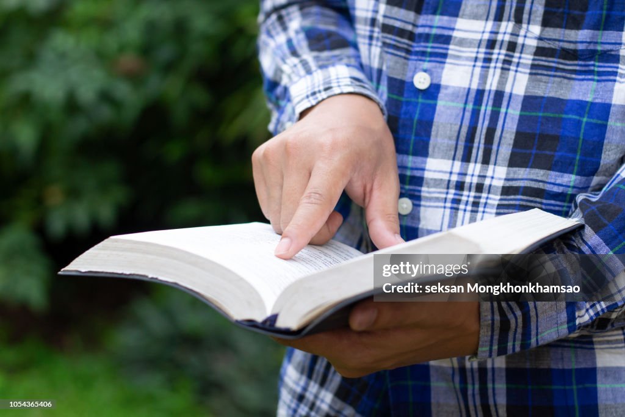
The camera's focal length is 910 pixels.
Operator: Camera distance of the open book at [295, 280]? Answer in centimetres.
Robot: 48.5cm or so.
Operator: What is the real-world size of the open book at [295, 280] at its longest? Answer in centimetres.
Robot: It's about 29.0cm long.
